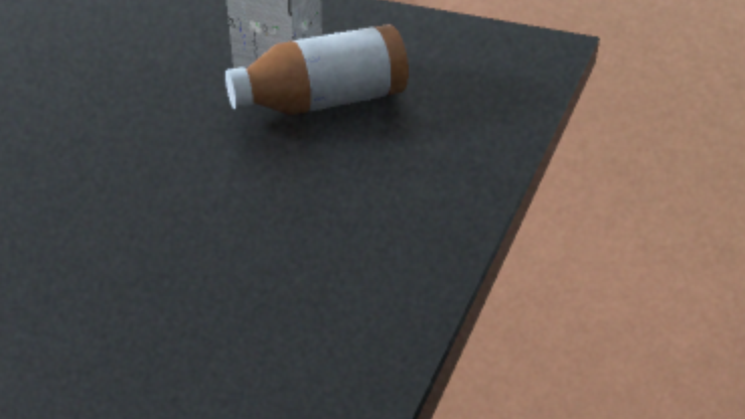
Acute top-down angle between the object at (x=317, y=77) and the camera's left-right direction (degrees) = 22
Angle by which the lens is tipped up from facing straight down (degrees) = 52
